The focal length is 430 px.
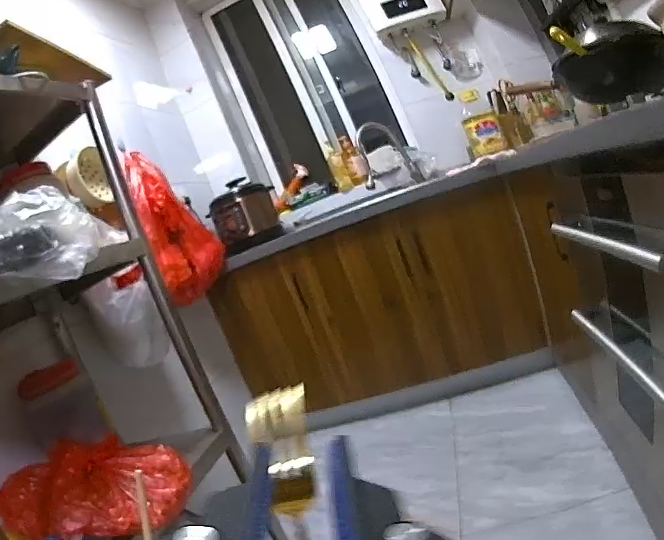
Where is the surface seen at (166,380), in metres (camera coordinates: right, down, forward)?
(-0.518, 0.333, 1.239)

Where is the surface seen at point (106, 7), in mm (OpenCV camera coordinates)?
(-1044, -1360, 1607)

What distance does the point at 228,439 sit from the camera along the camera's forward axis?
83.4 cm

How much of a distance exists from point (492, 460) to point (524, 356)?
19.59 inches

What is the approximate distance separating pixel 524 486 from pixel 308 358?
0.942m

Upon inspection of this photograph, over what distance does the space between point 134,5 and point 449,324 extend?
90.03 inches

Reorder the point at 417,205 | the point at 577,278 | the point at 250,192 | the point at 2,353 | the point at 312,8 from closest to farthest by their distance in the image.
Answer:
1. the point at 2,353
2. the point at 577,278
3. the point at 417,205
4. the point at 250,192
5. the point at 312,8

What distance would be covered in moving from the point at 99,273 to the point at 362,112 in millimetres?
1678

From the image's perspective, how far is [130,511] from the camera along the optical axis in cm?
51.1

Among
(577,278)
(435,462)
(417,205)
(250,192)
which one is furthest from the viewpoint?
(250,192)

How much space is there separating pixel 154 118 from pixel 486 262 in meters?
1.537

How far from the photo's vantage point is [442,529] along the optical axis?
35.56 inches

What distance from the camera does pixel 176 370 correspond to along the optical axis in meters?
1.305

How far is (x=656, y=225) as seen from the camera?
47.0 cm

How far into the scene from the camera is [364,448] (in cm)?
142.2

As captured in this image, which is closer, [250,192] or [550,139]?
[550,139]

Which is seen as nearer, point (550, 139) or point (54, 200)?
point (54, 200)

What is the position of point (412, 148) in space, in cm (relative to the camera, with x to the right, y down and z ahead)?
(37.5, -57.3, 192.8)

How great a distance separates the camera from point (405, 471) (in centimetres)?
121.0

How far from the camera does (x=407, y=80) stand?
1900mm

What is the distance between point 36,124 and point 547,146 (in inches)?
42.54

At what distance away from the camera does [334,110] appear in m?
2.132

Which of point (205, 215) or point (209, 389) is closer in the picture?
point (209, 389)
